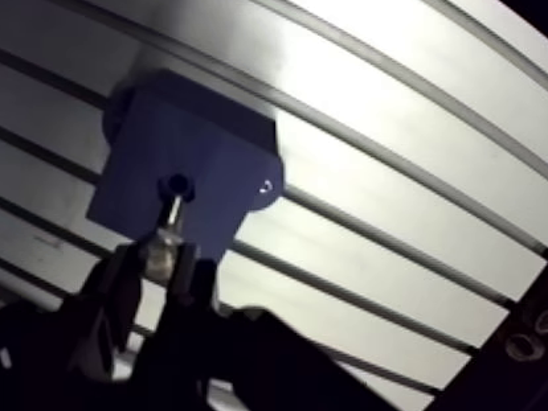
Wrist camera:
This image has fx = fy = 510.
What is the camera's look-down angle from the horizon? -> 66 deg
